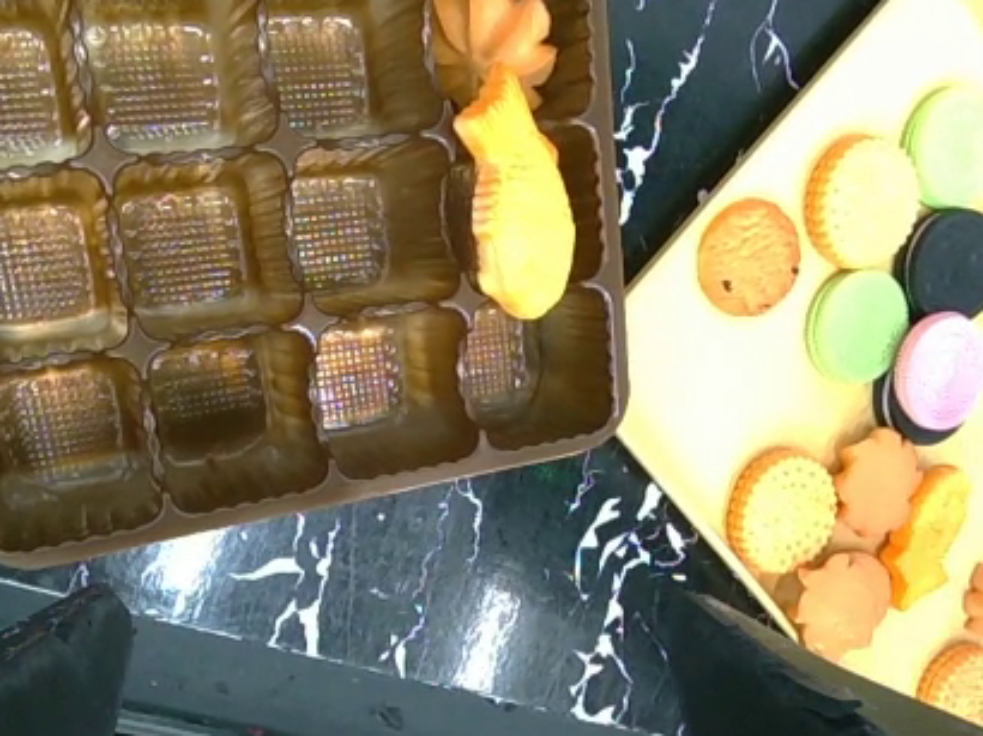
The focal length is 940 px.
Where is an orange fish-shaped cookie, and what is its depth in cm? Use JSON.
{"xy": [521, 209], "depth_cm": 23.7}
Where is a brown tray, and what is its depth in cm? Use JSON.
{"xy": [169, 166], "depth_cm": 25.0}
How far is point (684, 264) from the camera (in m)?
0.329
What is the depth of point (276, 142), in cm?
26.0
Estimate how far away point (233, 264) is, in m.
0.267
